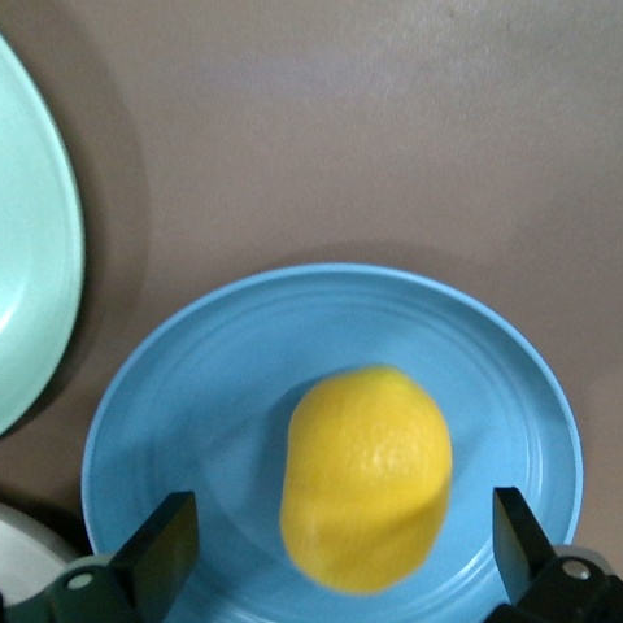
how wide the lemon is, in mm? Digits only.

62

